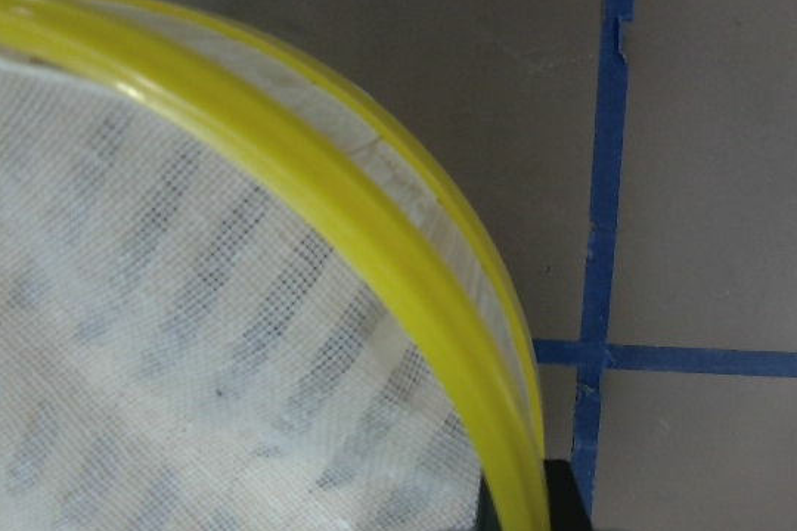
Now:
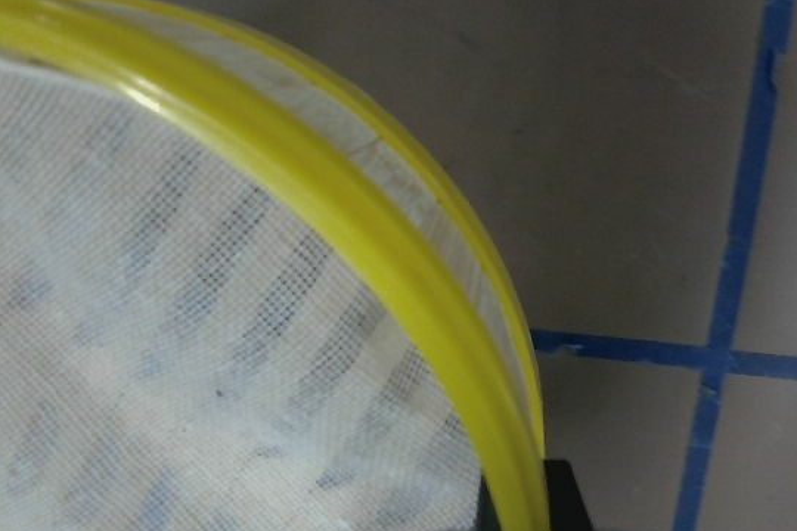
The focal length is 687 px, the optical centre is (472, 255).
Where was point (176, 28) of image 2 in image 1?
moved
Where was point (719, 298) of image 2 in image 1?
[588, 289]
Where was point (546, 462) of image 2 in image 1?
on the gripper
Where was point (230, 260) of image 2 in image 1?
moved
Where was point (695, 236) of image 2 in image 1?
[556, 224]
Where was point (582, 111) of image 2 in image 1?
[422, 95]
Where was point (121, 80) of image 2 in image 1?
moved
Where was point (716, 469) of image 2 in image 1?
[604, 471]
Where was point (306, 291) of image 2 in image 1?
moved
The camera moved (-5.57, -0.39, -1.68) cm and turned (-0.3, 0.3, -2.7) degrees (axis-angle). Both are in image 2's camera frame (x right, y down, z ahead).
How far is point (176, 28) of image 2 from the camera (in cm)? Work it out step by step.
Match in image 1: it moved, so can't triangulate
Depth by eye ~ 12.3 cm
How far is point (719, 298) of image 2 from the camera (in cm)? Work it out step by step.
Match in image 1: (588, 289)
Lens distortion: small
Without the rotation = (588, 289) rotated by (0.3, -0.3, 2.7) degrees = (583, 291)
Shift in x = 583 - 719 = -136 px
Pixels from centre = 583 - 472 = 111 px
Depth = (focal length * move right - pixels from centre * move ahead) / shift = (687 * (-5.57) - 111 * (-1.68)) / (-136) = (-3826.59 - (-186.48)) / (-136) = -3640.11 / (-136) = 26.8 cm
